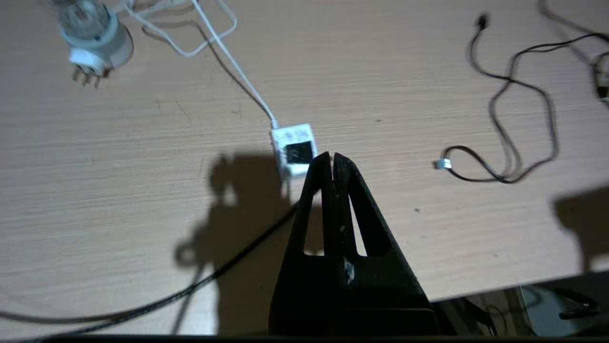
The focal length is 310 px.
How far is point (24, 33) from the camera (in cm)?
35.4
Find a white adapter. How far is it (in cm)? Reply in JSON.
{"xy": [292, 137], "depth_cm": 32.1}
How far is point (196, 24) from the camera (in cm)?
38.7
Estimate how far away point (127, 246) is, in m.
0.303
